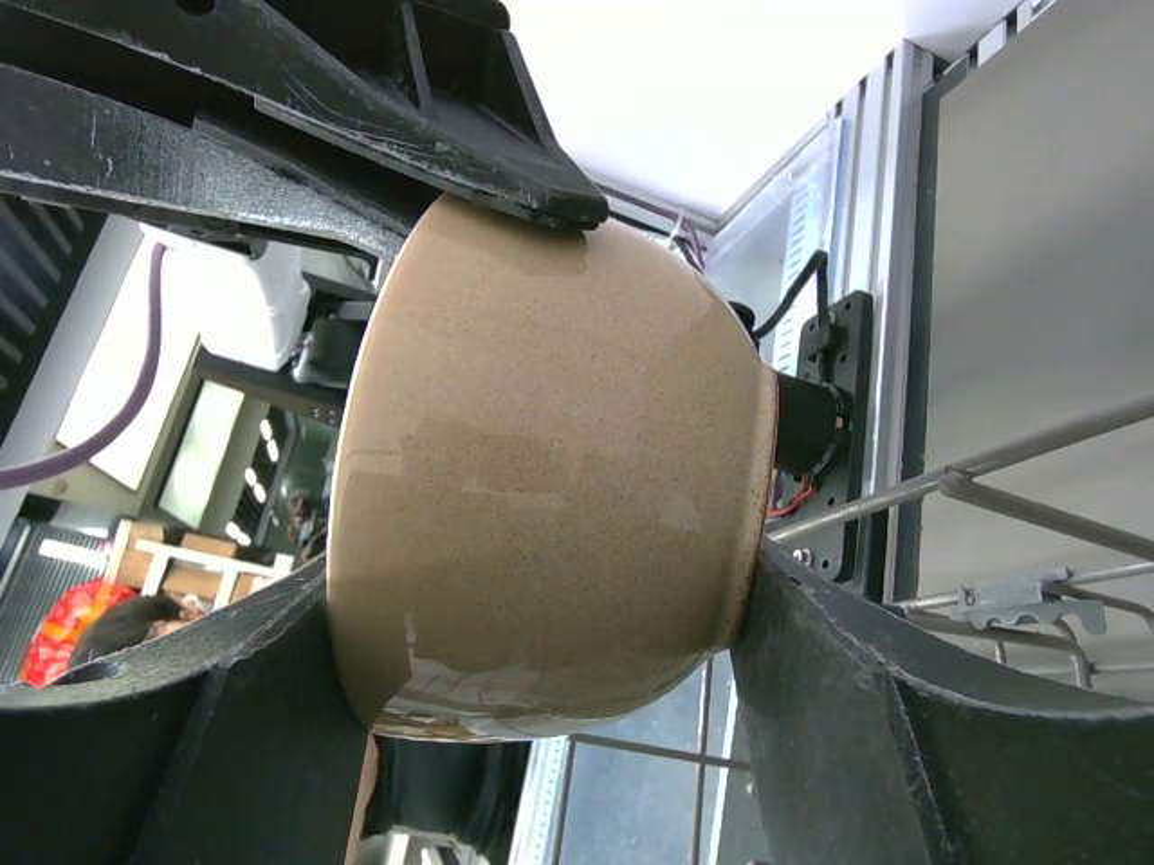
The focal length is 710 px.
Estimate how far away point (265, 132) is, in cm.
12.4
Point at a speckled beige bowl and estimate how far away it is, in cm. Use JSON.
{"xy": [554, 455], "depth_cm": 9.8}
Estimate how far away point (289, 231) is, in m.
0.143
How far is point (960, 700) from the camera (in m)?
0.061
